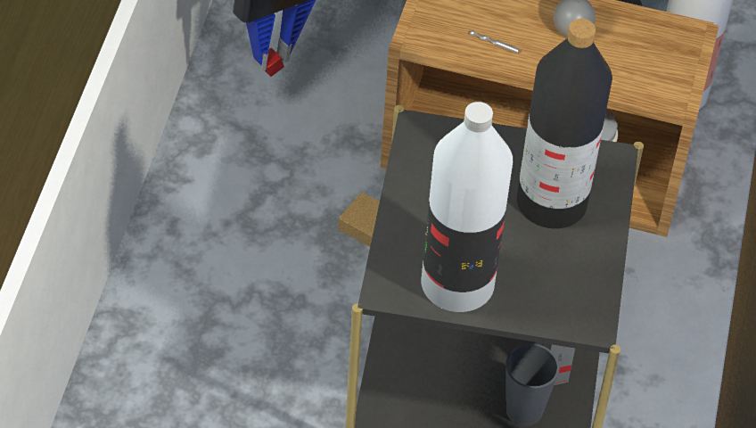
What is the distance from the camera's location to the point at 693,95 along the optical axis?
2.80 metres

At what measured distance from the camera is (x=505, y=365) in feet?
9.22

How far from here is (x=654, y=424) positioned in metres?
2.78

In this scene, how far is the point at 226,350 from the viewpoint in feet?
9.25

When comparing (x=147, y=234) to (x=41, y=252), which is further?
(x=147, y=234)

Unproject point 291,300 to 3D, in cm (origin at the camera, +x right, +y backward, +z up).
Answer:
(-11.9, -287.5, -11.8)

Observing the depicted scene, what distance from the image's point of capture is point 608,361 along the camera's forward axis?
248.2cm

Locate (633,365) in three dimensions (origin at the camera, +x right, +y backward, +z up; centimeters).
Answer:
(34.4, -283.4, -20.4)

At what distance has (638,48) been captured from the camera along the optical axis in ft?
9.34

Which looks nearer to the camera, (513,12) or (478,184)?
(478,184)

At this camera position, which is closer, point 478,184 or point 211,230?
point 478,184

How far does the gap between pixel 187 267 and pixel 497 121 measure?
1.682 feet

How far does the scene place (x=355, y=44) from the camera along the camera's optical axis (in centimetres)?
317.1

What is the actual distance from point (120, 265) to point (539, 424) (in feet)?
2.03

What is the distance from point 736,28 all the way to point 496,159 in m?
1.04

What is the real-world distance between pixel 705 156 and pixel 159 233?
0.80 metres

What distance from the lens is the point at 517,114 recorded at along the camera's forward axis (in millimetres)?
3078
